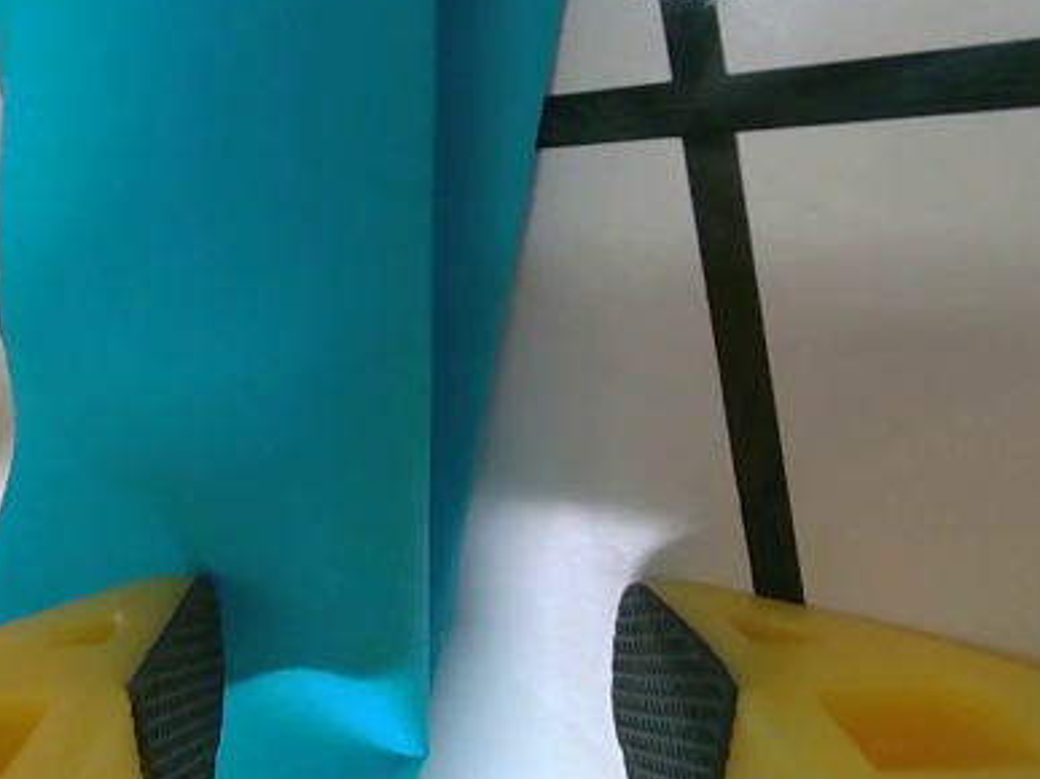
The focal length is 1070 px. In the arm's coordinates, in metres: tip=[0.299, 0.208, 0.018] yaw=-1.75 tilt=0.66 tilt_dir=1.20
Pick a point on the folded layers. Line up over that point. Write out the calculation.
Folded layers: pixel (224, 200)
Spot straight below the gripper: (431, 625)
Offset right in the image ≈ -0.006 m
Offset up in the image ≈ 0.042 m
Image right, in the arm's axes = (cos(yaw), sin(yaw)) = (cos(-1.75), sin(-1.75)) = (-0.178, -0.984)
Image up, in the arm's axes = (-sin(yaw), cos(yaw)) = (0.984, -0.178)
Move = offset right × image right + offset up × image up = -0.006 × (-0.178, -0.984) + 0.042 × (0.984, -0.178) = (0.042, -0.002) m
Goal = tip + move = (0.299, 0.208) + (0.042, -0.002) = (0.341, 0.206) m
Length of the move = √(0.042² + (-0.002)²) = 0.042 m
Already lined up (within 0.02 m)? 0.042 ≥ 0.02, so no
